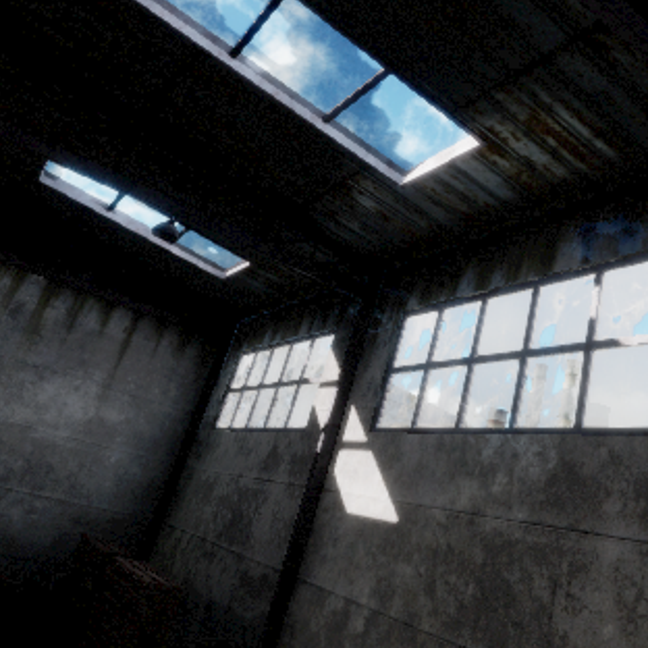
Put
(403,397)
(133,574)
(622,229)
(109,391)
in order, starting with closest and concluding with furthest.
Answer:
1. (622,229)
2. (133,574)
3. (109,391)
4. (403,397)

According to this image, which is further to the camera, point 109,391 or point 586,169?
point 109,391

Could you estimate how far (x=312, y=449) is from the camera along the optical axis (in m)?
12.6

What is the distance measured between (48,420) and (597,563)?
14.6 meters

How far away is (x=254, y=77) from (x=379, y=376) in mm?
5241

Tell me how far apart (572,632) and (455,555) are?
6.54 ft

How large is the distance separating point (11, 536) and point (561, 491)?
14.2 meters

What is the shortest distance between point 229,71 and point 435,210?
3536mm

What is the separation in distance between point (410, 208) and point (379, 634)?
584 centimetres

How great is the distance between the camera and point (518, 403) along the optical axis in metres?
8.14

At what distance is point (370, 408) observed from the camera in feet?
37.0

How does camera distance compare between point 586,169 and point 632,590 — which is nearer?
point 632,590

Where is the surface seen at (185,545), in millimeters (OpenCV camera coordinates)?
(-2851, 4775, 16482)

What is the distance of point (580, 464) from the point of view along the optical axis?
6.84 metres

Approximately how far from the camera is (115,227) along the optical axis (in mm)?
16386

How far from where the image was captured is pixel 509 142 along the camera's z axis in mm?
7739

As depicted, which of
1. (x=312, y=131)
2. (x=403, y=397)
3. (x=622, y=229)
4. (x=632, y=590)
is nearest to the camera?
(x=632, y=590)

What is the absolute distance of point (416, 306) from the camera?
36.6ft

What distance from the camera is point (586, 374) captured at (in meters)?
7.24

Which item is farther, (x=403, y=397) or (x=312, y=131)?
(x=403, y=397)

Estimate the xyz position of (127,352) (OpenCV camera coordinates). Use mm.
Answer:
(-4844, 563, 18755)

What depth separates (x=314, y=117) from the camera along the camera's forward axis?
909cm

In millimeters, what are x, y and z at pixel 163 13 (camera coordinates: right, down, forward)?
(-1939, -3869, 8323)
